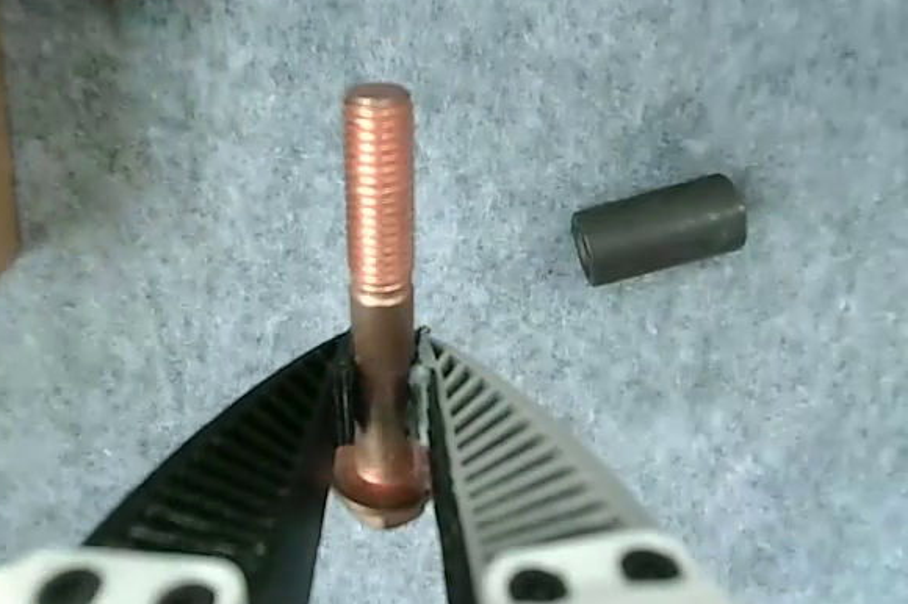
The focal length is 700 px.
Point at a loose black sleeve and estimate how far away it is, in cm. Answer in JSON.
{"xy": [659, 229], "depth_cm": 15.4}
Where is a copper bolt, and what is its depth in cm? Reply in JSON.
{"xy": [381, 229], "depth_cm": 10.6}
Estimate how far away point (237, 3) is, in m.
0.148
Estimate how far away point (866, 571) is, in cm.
21.1
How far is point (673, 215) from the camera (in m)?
0.153
